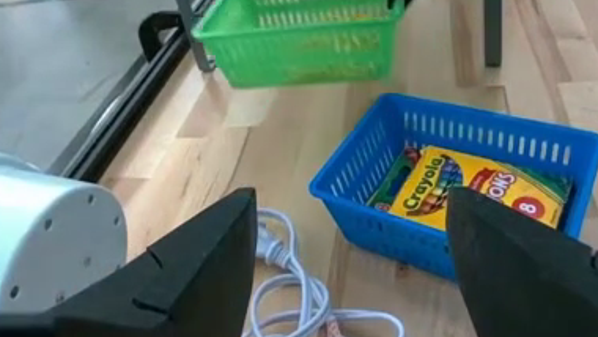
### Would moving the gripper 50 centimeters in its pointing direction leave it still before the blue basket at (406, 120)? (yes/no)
no

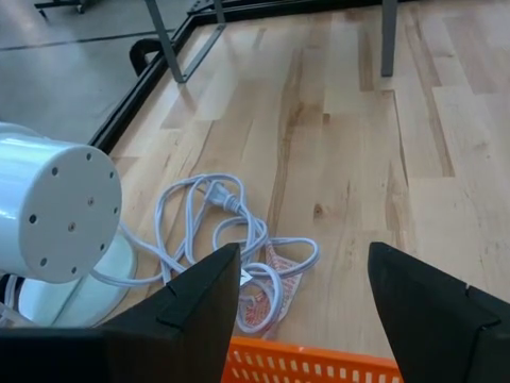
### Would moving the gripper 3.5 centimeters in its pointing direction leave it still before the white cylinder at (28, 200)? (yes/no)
yes

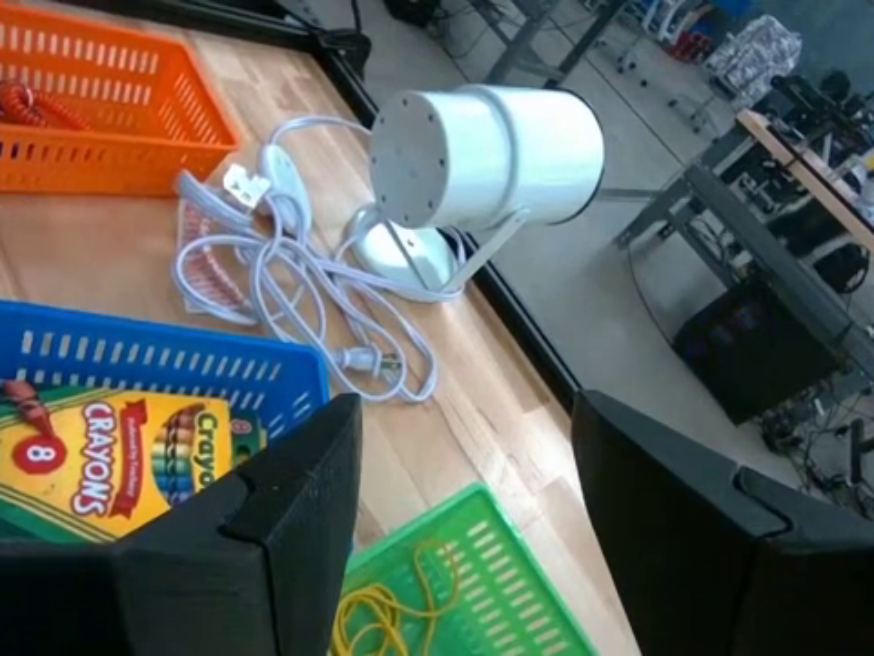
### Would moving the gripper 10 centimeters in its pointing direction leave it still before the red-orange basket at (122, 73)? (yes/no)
yes

